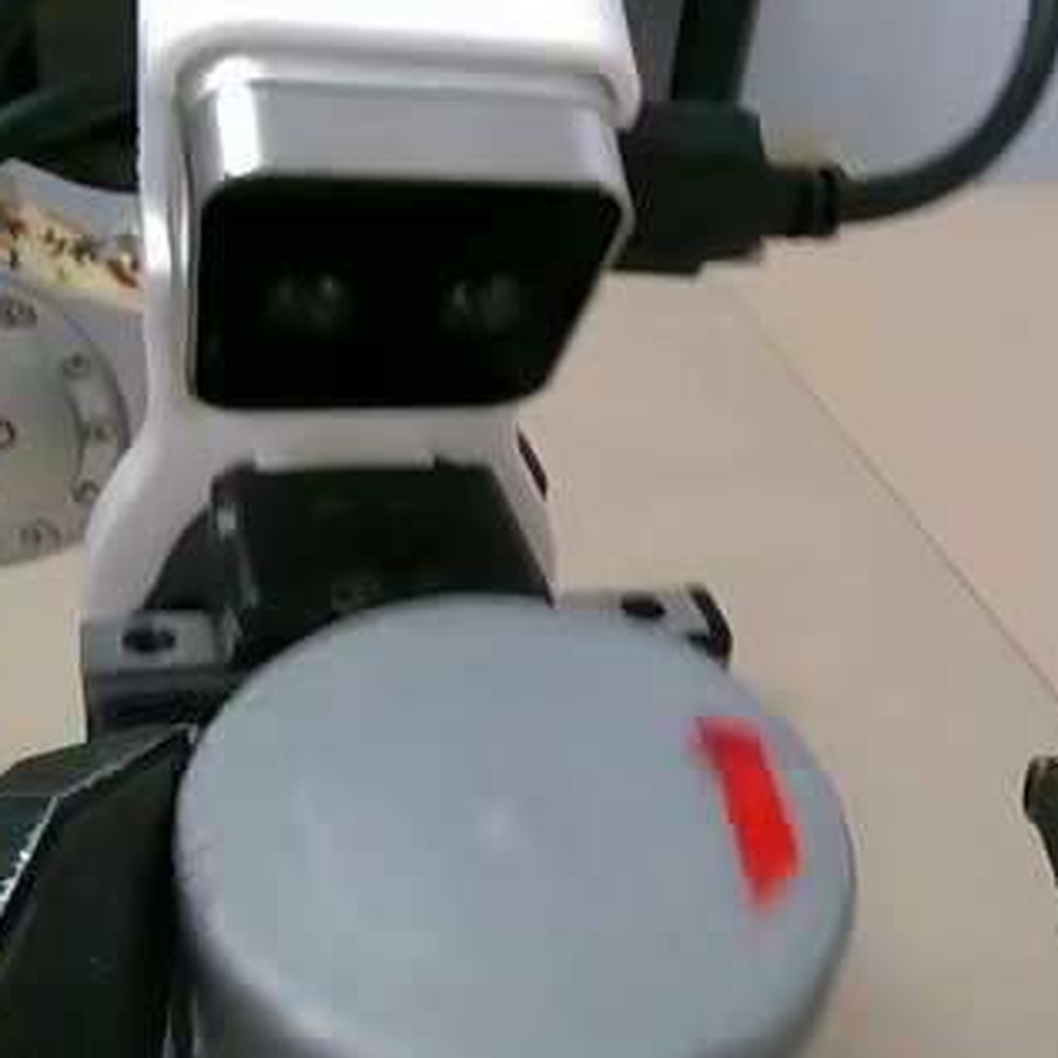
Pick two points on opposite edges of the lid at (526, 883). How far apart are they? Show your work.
Physical size ≈ 4.6 cm
Endpoints: (179, 851), (849, 914)
Apparent size = √((849 − 179)² + (914 − 851)²) = 673 px
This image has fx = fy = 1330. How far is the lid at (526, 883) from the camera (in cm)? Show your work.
Distance from the camera = focal length × physical size ÷ apparent size = 1330 × 4.6 ÷ 673 = 9.1 cm
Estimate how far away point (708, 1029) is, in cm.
8.3
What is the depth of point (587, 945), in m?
0.09
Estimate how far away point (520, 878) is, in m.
0.09
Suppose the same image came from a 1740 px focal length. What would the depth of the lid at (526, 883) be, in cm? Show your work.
Distance from the camera = focal length × physical size ÷ apparent size = 1740 × 4.6 ÷ 673 = 11.9 cm
